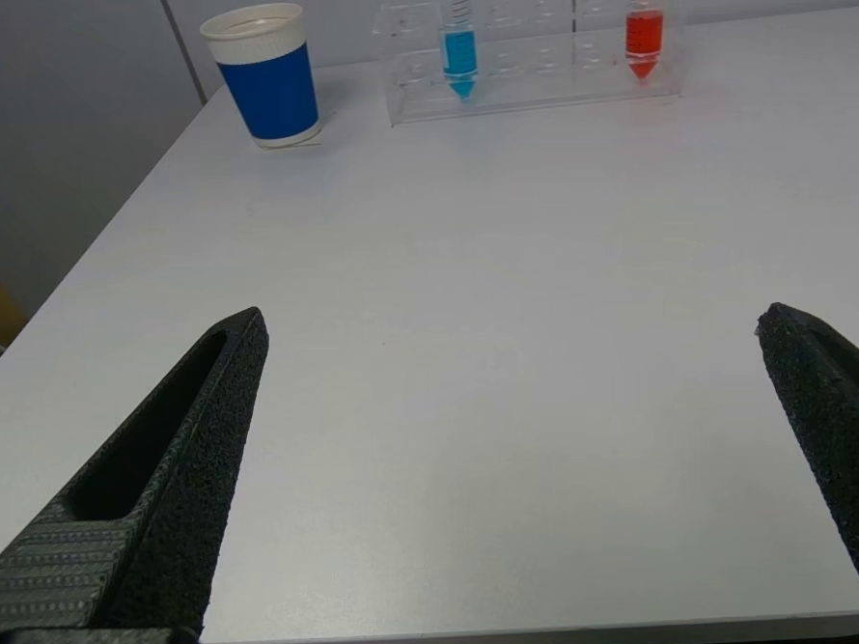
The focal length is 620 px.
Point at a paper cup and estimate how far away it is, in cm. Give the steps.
Pixel: (257, 35)
Edge pixels: (227, 82), (310, 69)
Size in the image = √((310 − 227)² + (82 − 69)²) = 84 px
Actual size ≈ 6.3 cm
Distance from the camera = focal length × actual size ÷ size in the image = 620 × 6.3 ÷ 84 = 46.5 cm
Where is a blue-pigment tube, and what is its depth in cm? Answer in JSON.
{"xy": [458, 46], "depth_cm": 49.3}
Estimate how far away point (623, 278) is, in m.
0.331
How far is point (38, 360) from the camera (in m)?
0.340
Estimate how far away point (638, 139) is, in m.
0.444
